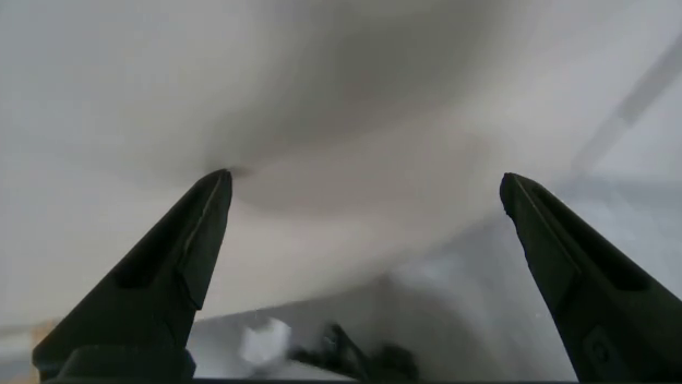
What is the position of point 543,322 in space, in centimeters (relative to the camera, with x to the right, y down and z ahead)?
(32.0, 20.6, 55.8)

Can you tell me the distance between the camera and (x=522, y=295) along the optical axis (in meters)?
0.578

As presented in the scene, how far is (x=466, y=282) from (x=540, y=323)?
12.5 centimetres

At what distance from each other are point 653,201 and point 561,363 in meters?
0.281

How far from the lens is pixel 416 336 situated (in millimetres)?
638

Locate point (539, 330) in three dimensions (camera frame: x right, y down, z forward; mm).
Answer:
(314, 218, 560)

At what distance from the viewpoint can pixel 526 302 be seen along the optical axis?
57.4 cm

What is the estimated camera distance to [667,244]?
510mm

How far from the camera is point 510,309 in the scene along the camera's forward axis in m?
0.582

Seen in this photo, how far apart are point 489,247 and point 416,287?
14.8 centimetres

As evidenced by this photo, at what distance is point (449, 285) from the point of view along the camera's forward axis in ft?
2.067

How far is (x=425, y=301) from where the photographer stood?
64.2 cm

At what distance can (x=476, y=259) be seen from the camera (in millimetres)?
618

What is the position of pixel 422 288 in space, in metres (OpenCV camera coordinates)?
(0.149, 0.176, 0.648)

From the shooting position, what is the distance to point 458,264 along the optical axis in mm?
629
